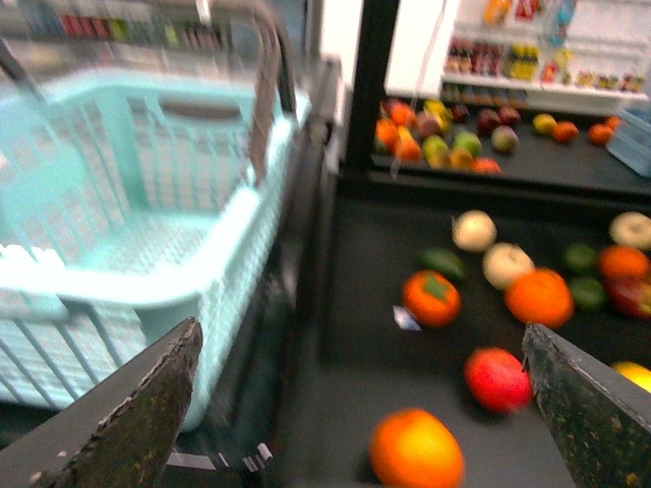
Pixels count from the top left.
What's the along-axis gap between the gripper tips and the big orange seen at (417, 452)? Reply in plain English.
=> Moving straight along its axis, the tool tip reaches the level of the big orange seen at (417, 452) after 0.180 m.
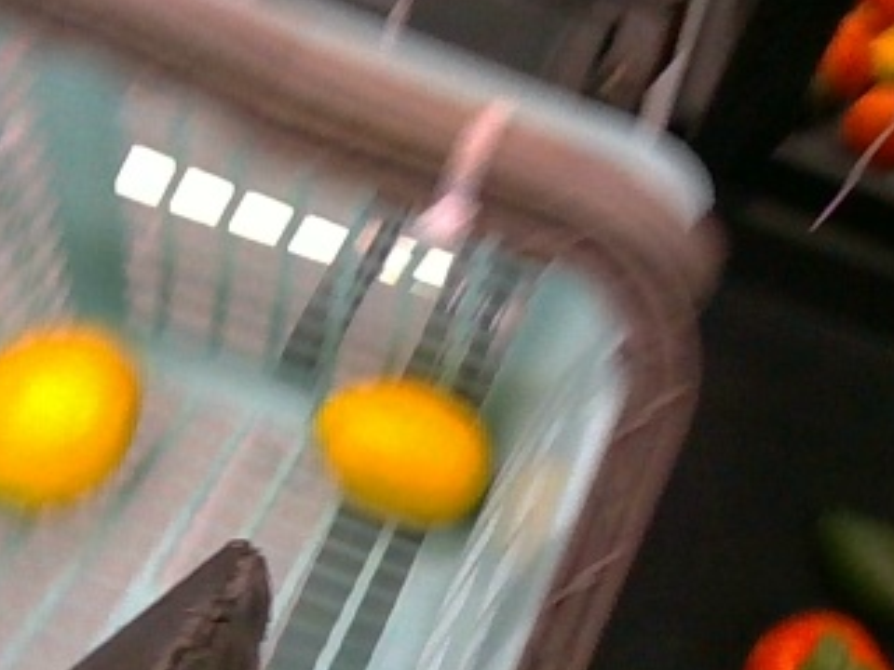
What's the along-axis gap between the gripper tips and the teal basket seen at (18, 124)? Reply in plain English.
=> Moving straight along its axis, the tool tip reaches the level of the teal basket seen at (18, 124) after 0.306 m.
